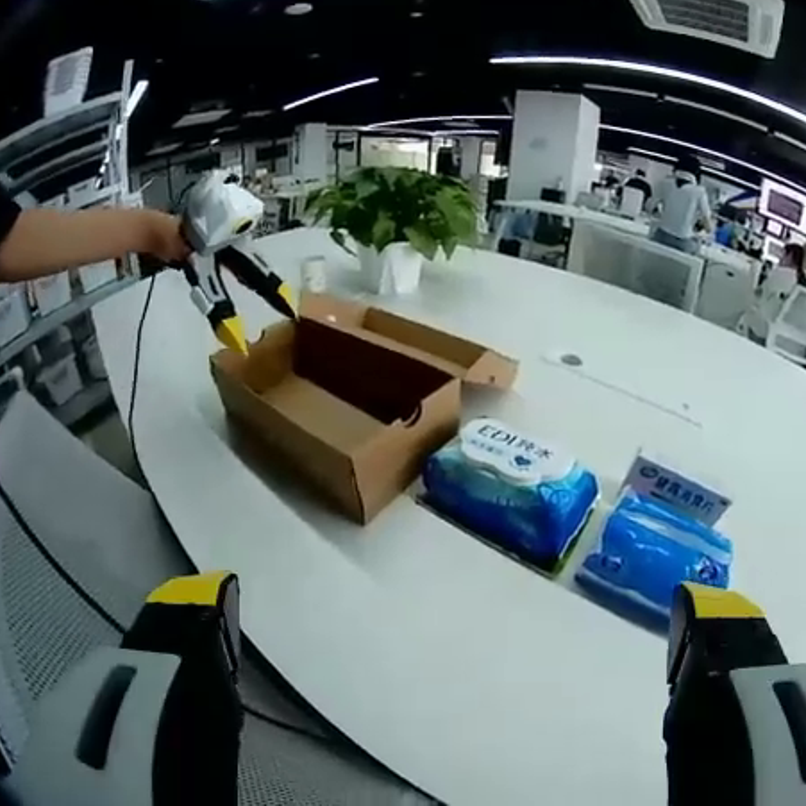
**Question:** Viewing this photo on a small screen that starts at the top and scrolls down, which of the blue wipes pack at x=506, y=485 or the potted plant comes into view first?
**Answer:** the potted plant

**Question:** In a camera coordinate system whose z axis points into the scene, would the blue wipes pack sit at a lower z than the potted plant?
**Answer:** yes

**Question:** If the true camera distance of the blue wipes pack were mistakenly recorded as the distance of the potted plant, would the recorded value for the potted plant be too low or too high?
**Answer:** too low

